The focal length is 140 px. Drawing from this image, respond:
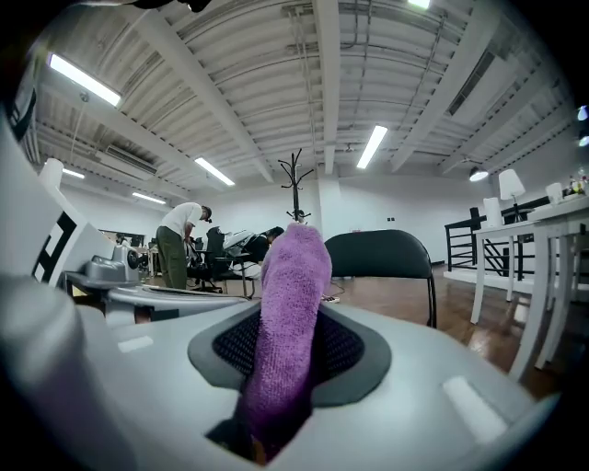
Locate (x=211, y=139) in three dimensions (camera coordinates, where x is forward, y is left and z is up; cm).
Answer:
(220.1, 159.5, 183.3)

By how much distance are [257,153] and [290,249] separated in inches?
124.73

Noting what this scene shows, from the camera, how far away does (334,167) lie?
11.102ft

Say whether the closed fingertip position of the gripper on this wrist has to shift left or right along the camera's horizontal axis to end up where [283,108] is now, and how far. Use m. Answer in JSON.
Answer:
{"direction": "left", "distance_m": 0.129}

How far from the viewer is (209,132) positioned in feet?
6.605

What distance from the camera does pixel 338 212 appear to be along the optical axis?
10.686 feet

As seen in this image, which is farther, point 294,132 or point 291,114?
point 294,132

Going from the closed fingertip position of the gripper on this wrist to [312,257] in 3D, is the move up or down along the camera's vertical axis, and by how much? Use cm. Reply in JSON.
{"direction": "up", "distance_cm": 3.6}

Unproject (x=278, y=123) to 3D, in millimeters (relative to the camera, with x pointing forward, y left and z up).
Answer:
(2121, 251, 1959)

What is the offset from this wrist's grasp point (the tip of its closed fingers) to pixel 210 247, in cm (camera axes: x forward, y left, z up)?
(156.3, 107.3, -15.2)

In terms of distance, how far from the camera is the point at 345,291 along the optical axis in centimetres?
203.5

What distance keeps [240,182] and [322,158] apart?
7.896 feet

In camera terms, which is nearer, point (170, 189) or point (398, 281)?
point (398, 281)

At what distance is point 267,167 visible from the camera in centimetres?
320.3

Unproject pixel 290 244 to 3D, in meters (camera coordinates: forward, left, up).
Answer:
(0.096, 0.001, -0.008)

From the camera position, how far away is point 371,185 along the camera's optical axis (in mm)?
3241

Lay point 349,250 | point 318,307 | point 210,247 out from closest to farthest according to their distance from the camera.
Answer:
point 318,307 → point 349,250 → point 210,247

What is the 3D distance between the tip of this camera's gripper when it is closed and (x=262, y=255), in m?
1.502

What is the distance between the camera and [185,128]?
1.774m

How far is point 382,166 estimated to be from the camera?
126.60 inches

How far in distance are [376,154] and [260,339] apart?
4.063 m

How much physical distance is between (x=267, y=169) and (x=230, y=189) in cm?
142.2

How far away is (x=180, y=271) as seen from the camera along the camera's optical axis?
4.175ft

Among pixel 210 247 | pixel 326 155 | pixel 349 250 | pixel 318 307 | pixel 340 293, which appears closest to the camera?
pixel 318 307

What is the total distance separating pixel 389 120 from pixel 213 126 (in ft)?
10.673

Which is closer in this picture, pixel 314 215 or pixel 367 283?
pixel 367 283

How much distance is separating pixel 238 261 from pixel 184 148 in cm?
279.5
